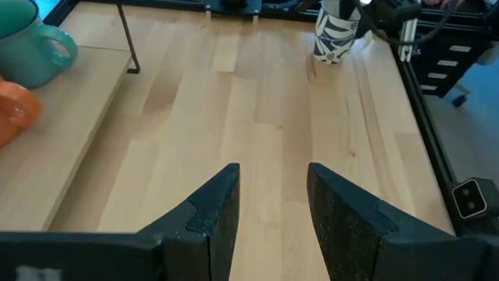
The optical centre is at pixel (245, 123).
Quick one: the handle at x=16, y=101 relative to the gripper fingertips, in centimetres, axes x right, y down, z forward?
(-28.0, -4.5, 22.7)
What are the coordinates, in centimetres, of the teal mug in a camera-centered frame with axes x right, y down, z forward?
(-29.7, -10.2, 39.7)
